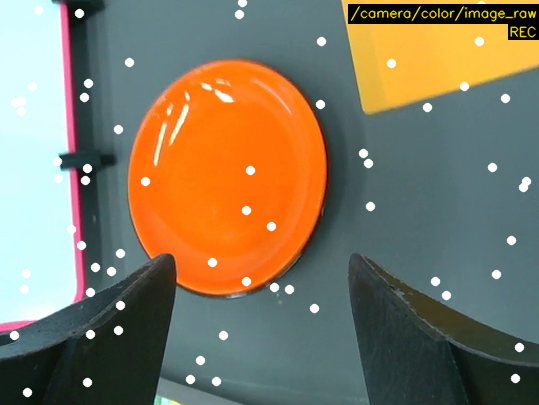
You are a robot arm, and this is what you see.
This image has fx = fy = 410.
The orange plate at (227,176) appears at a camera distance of 0.279 m.
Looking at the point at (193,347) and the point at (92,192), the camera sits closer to the point at (193,347).
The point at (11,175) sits 0.318 m from the camera.
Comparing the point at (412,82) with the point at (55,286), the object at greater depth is the point at (55,286).
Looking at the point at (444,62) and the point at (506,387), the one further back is the point at (444,62).
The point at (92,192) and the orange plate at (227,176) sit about 0.145 m from each other.
